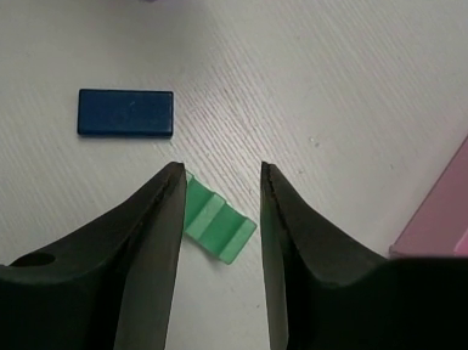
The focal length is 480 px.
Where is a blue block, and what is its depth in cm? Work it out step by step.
Position in the image: (108, 114)
Endpoints: (78, 113), (173, 113)
Span in the image = 173 - 78 = 95 px
Real span ~ 5.9 cm
Depth = focal length * real span / span in the image = 480 * 5.9 / 95 = 29.8 cm
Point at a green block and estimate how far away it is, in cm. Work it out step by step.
Position in the image: (215, 225)
Endpoints: (194, 239), (224, 199)
Span in the image = sqrt((224 - 194)**2 + (239 - 199)**2) = 50 px
Real span ~ 3.0 cm
Depth = focal length * real span / span in the image = 480 * 3.0 / 50 = 28.8 cm
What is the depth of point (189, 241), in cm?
31.0
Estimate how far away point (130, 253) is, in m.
0.082
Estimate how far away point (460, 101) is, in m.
0.363
